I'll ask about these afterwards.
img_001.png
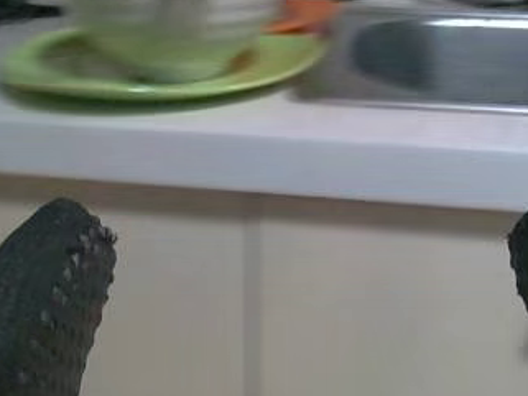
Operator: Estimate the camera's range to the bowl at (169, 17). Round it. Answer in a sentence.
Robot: From the look of it, the bowl at (169, 17) is 15 inches from the camera.
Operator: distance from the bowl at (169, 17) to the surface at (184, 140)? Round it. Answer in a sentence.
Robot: The direct distance between the bowl at (169, 17) and the surface at (184, 140) works out to 3 inches.
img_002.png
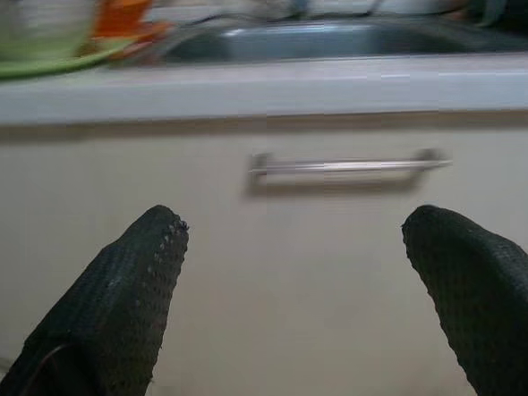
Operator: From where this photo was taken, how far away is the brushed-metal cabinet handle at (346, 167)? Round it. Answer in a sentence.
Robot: The distance between the lens and the brushed-metal cabinet handle at (346, 167) is 15 inches.
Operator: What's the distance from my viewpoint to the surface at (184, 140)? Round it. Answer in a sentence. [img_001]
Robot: The distance from the camera to the surface at (184, 140) is 15 inches.
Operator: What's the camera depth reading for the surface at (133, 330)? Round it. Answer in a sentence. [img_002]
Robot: Measured from the camera, the surface at (133, 330) is 3 inches away.
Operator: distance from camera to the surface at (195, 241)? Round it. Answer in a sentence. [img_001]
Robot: Measured from the camera, the surface at (195, 241) is 16 inches away.
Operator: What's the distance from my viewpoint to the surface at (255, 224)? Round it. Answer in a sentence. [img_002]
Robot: The distance between the camera and the surface at (255, 224) comes out to 17 inches.
